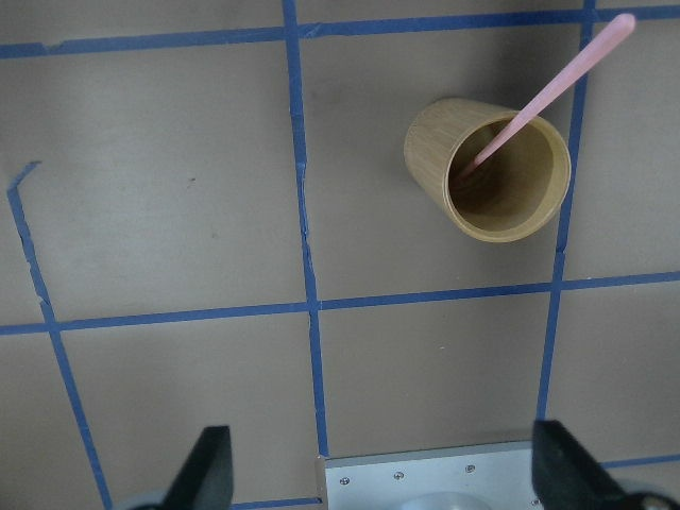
Q: What's the camera's distance to the cylinder seen at x=489, y=171, in centimetres?
A: 40.9 cm
Q: Let me check the distance from the point at x=371, y=134 to the cylinder seen at x=489, y=171. Measure in centimetres.
A: 10.3 cm
Q: I want to know how far the point at x=286, y=234 is from the camera. Measure in centimetres.
A: 44.3 cm
Q: From the camera's point of view, which is nearer: the point at x=106, y=51 or the point at x=316, y=261?
A: the point at x=106, y=51
Q: Estimate how far from the lens the point at x=242, y=420 is. Measure in centimetres.
A: 51.6 cm
Q: In the actual world, the point at x=268, y=223 is how far from the point at x=316, y=261, in centimetres?
A: 5.7 cm
Q: Give me the direct distance from the point at x=286, y=234 to the point at x=494, y=35. Measure in centimetres.
A: 23.9 cm
Q: What's the depth of the point at x=268, y=223 in this frame, in centimetres?
A: 43.8 cm
